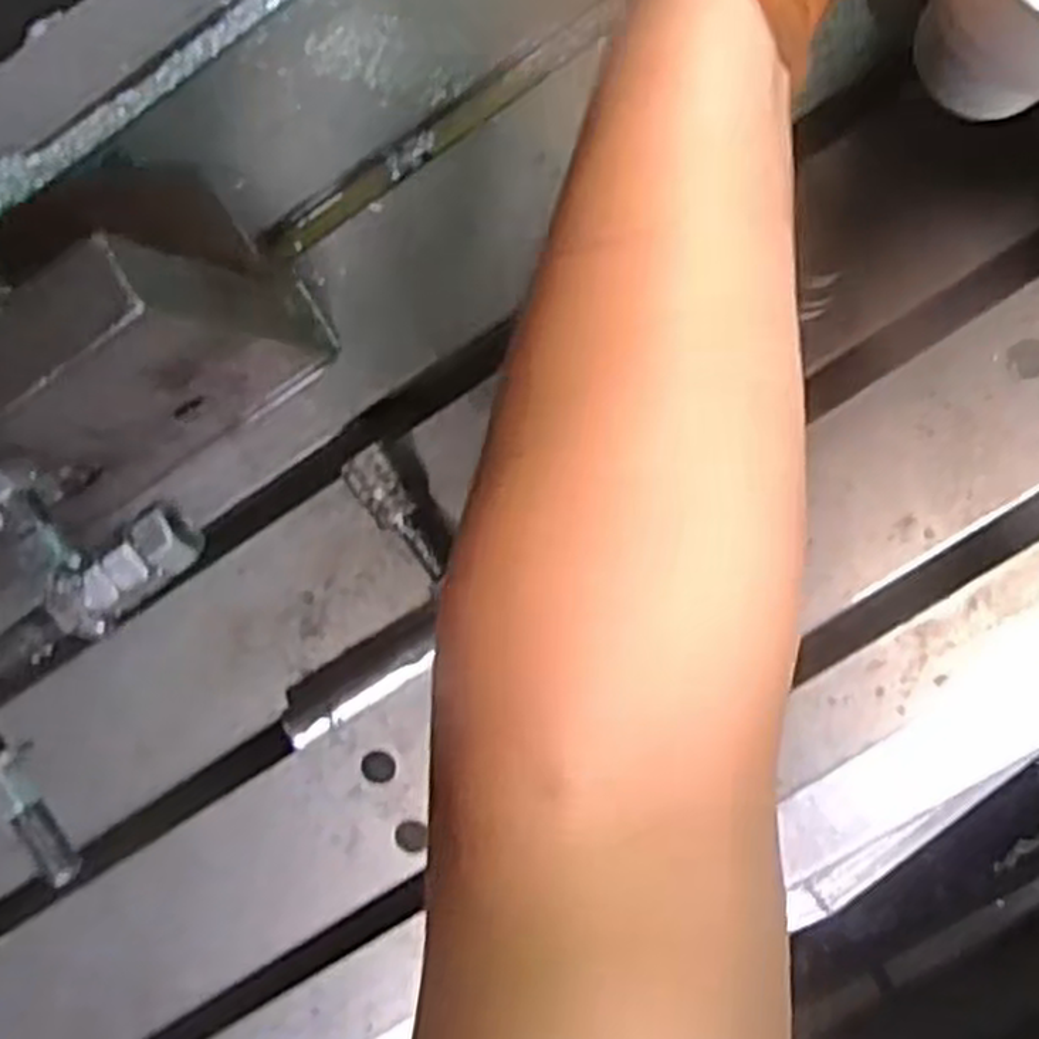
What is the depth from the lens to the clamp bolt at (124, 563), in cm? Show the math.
Edge pixels: (56, 626), (188, 522)
Physical span across the line of sight ≈ 6.2 cm
Span in pixels = sqrt((188 - 56)^2 + (626 - 522)^2) = 168 px
Focal length ≈ 1050 px
Distance = focal length * physical span / span in pixels = 1050 * 6.2 / 168 = 38.8 cm
